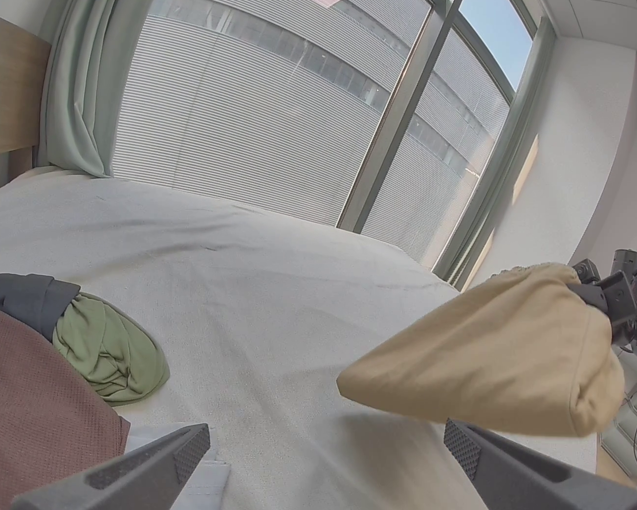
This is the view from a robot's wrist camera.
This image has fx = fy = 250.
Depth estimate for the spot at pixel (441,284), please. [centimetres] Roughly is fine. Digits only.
119
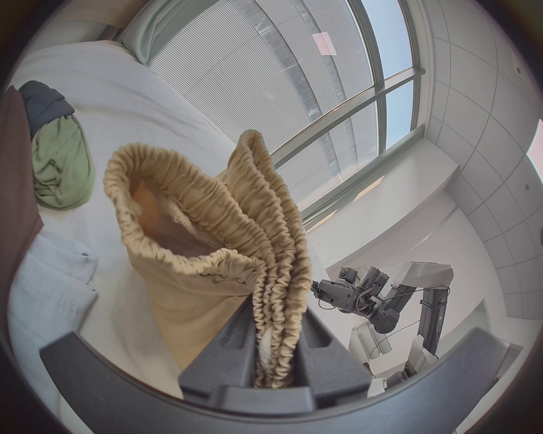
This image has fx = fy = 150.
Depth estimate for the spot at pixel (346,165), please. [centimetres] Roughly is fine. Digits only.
174
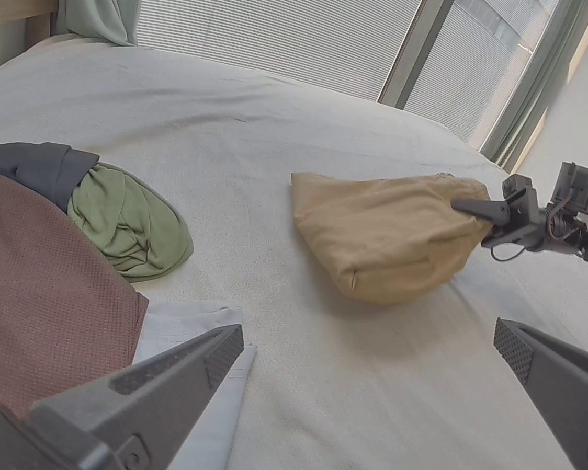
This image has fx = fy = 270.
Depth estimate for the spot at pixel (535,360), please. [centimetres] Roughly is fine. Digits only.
6
